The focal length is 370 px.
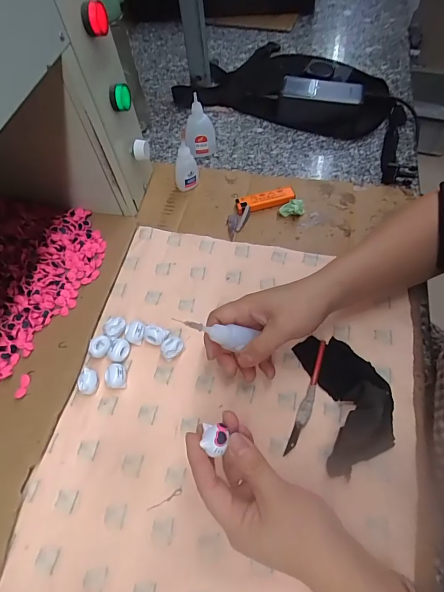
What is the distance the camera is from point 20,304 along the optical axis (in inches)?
16.24

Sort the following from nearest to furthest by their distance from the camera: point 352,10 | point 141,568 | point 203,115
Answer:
point 141,568 → point 203,115 → point 352,10

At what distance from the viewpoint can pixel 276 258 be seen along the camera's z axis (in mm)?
455

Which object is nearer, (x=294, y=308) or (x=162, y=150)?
(x=294, y=308)

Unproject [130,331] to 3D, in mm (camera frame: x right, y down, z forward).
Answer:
(-100, 39, 402)

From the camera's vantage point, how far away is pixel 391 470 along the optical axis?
0.331 metres

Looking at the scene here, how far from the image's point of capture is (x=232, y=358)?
1.185ft

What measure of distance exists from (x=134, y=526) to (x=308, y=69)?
64.6 centimetres

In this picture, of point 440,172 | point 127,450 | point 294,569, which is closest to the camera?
point 294,569

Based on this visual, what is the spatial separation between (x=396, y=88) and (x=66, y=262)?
1.940 feet

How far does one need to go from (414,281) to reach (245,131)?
1.159ft

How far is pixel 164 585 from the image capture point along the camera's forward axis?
297mm

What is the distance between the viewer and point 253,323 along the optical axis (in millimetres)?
340

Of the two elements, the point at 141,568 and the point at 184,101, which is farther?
the point at 184,101

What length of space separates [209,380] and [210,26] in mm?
676

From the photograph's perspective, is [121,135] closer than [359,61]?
Yes

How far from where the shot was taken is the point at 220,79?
2.085ft

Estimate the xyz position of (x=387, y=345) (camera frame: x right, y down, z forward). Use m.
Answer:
(0.175, 0.053, 0.388)

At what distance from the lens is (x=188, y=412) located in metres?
0.367

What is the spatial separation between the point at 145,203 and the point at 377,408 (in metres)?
0.382

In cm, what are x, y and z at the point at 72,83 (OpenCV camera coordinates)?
(-14.2, -20.2, 34.7)

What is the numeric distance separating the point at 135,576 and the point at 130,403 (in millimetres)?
143

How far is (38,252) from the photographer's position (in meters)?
0.451
